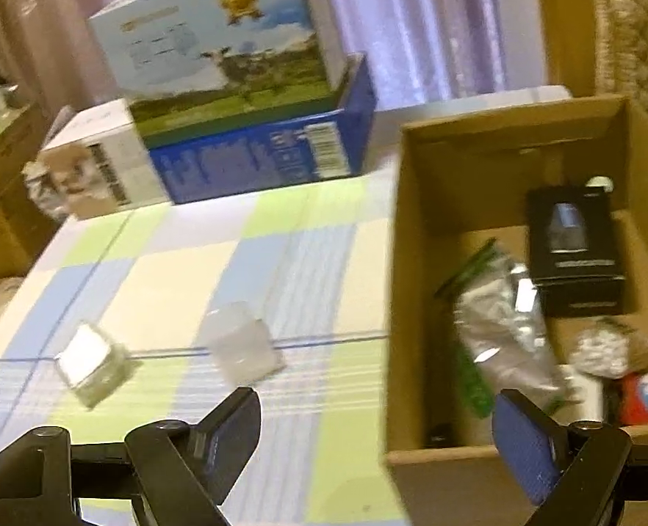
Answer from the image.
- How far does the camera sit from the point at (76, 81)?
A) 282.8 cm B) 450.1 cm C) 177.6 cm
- C
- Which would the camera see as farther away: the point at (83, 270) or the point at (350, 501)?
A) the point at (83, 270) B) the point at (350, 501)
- A
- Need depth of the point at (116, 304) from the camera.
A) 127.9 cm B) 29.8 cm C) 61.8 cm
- C
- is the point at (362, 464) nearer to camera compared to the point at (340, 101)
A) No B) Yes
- B
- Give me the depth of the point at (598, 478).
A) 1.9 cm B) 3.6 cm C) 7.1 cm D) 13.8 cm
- C
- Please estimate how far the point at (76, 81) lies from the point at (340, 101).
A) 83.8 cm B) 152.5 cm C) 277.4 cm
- B
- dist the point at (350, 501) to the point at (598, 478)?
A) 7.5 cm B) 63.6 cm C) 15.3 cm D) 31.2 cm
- D
